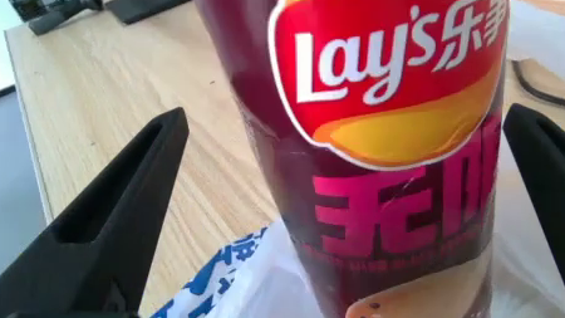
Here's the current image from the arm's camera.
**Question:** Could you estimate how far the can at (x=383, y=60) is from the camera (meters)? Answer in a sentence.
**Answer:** Along the camera's viewing axis, the can at (x=383, y=60) is 0.068 m out.

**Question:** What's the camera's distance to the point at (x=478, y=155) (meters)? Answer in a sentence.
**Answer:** The point at (x=478, y=155) is at a depth of 0.086 m.

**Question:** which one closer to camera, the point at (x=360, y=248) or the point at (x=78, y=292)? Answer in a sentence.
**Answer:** Comparing the point at (x=360, y=248) and the point at (x=78, y=292), the smaller distance from the camera belongs to the point at (x=78, y=292).

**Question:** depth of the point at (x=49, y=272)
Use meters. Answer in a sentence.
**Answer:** The distance from the camera to the point at (x=49, y=272) is 0.073 m.

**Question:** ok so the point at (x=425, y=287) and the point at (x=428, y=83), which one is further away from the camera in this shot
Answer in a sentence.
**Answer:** Comparing the point at (x=428, y=83) and the point at (x=425, y=287), the more distant object is the point at (x=425, y=287).

